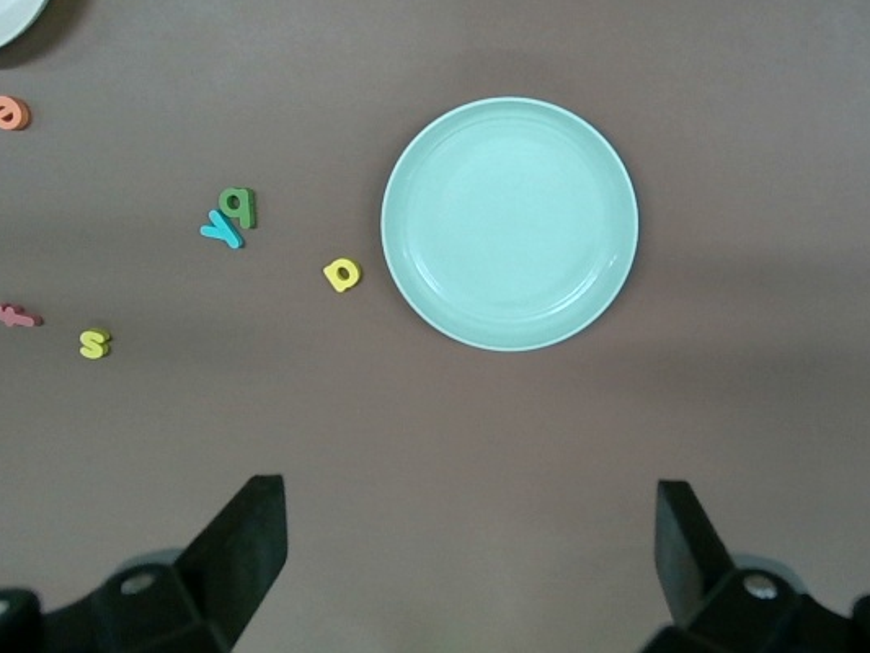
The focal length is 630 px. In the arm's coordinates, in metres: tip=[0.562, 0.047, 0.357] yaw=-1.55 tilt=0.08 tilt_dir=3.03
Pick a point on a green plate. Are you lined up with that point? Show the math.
Green plate: pixel (508, 221)
Going straight down, the gripper lands at: (504, 251)
Gap right in the picture ≈ 0.003 m
Gap up in the picture ≈ 0.025 m
Picture right, in the arm's axes = (cos(yaw), sin(yaw)) = (cos(-1.55), sin(-1.55)) = (0.021, -1.000)
Picture up, in the arm's axes = (-sin(yaw), cos(yaw)) = (1.000, 0.021)
Move = gap right × picture right + gap up × picture up = 0.003 × (0.021, -1.000) + 0.025 × (1.000, 0.021) = (0.025, -0.002) m
Goal = tip + move = (0.562, 0.047) + (0.025, -0.002) = (0.587, 0.045) m
Length of the move = √(0.025² + (-0.002)²) = 0.025 m
Lined up (within 0.02 m)? 0.025 ≥ 0.02, so no
